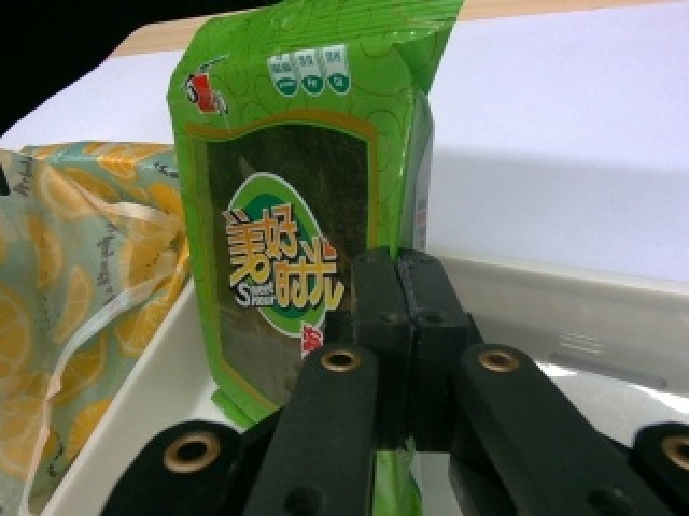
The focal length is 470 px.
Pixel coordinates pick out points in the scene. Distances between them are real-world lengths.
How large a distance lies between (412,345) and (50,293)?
0.196m

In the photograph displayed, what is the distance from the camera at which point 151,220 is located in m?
0.226

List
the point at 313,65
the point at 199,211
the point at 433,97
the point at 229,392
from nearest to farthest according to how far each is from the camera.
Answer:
the point at 313,65 < the point at 199,211 < the point at 229,392 < the point at 433,97

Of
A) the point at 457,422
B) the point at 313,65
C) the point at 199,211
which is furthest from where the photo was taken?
the point at 199,211

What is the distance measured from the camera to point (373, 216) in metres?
0.092

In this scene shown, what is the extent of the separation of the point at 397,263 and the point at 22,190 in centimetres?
20.2

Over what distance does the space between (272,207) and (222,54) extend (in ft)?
0.126

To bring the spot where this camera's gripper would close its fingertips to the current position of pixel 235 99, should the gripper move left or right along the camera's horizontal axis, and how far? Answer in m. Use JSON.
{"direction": "left", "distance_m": 0.037}

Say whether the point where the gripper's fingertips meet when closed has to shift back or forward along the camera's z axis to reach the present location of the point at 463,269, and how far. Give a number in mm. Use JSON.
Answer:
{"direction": "forward", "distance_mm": 50}

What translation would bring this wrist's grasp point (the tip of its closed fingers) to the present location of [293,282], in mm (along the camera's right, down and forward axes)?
(-24, 0, 12)

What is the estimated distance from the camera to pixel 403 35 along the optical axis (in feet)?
0.268

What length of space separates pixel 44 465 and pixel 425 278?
18.5 centimetres

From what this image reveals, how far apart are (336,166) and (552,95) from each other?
0.639 feet

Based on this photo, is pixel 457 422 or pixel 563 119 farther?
pixel 563 119

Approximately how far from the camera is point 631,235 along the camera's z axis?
0.605 ft

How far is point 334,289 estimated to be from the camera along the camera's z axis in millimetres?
110

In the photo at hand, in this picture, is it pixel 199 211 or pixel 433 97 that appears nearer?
pixel 199 211

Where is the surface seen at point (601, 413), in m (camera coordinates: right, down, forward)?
(0.084, 0.051, 0.151)

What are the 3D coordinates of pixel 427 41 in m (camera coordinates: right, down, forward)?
(0.015, -0.038, 0.081)

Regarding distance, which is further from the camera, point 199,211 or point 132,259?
point 132,259

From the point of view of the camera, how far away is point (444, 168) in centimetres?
23.9

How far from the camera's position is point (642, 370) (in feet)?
0.494

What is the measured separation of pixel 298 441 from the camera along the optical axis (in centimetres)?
5.3

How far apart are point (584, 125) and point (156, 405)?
0.759 feet

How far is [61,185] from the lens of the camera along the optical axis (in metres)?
0.224

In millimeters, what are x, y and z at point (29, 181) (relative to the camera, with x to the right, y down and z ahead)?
(-146, -35, 218)

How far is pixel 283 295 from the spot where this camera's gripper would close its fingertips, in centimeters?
3.5
